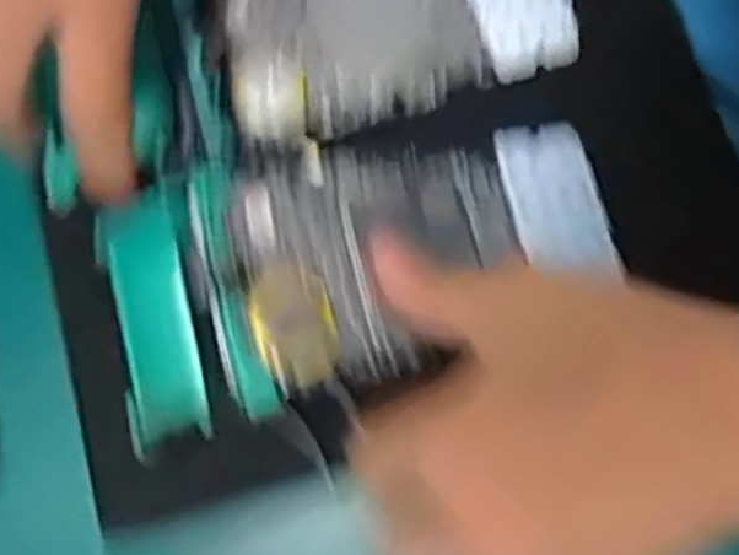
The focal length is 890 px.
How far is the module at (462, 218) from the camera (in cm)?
29.0
